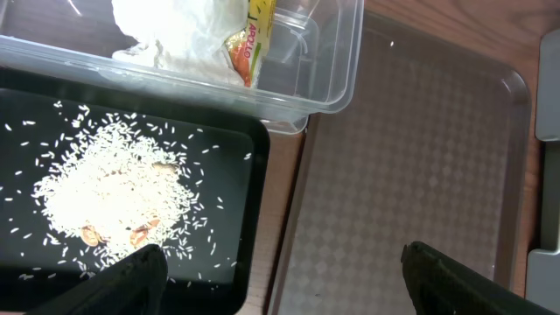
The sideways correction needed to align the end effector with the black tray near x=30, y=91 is 24 centimetres to the left.
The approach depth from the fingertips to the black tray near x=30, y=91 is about 19 centimetres.
